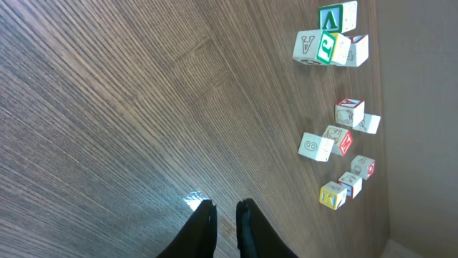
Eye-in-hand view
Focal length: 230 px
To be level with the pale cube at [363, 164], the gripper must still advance 279 millimetres.
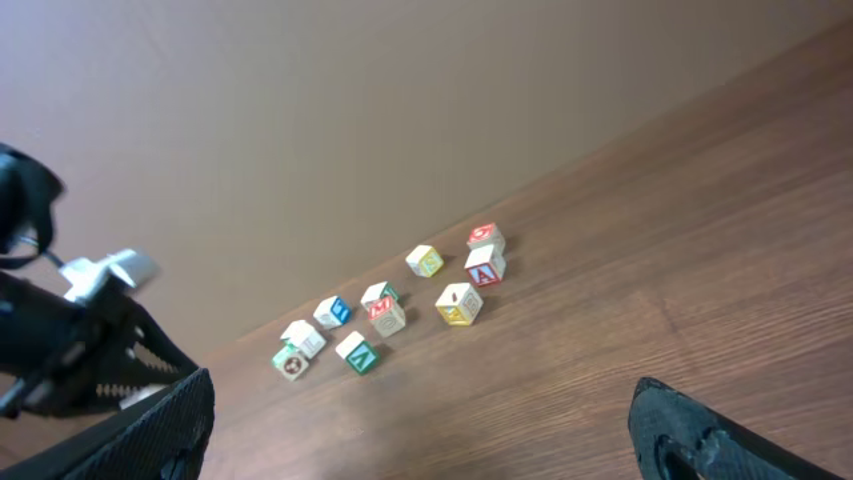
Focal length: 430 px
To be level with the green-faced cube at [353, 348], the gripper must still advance 293 millimetres.
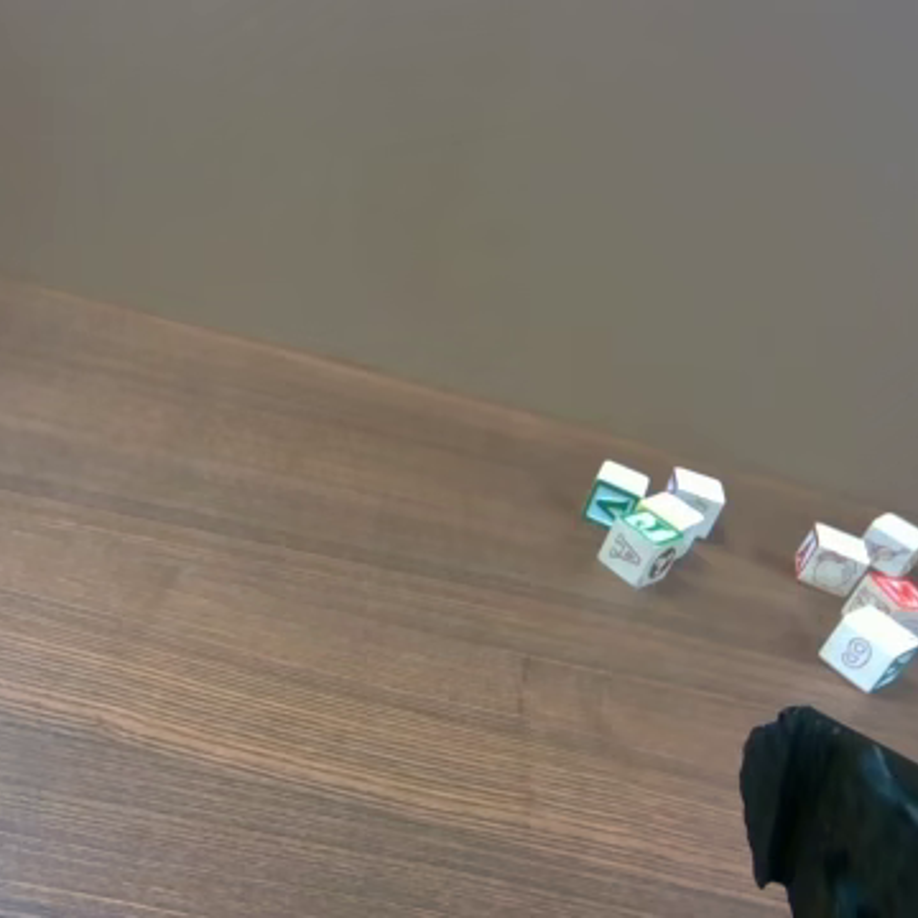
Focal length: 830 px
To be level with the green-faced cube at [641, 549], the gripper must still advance 314 millimetres.
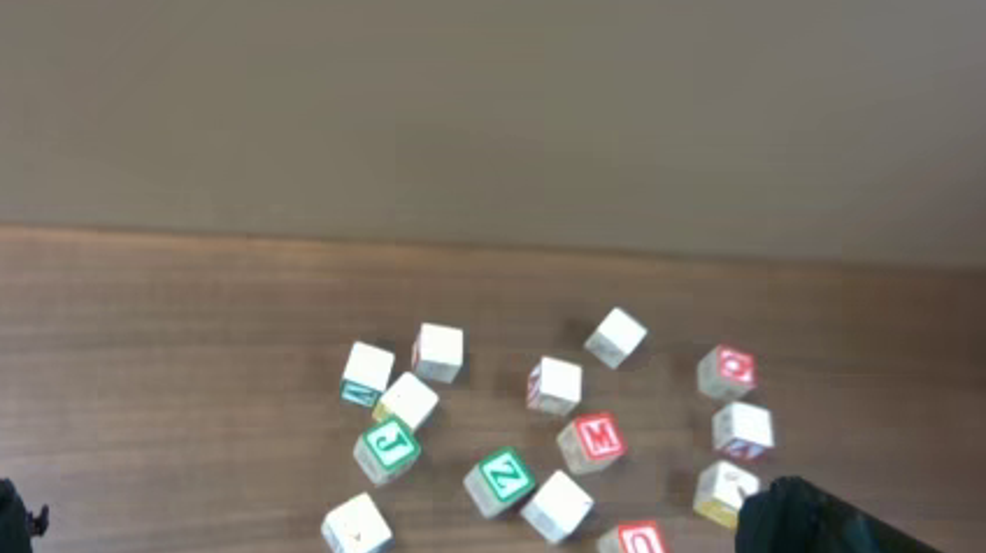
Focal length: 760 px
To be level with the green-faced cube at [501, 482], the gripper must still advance 302 millimetres.
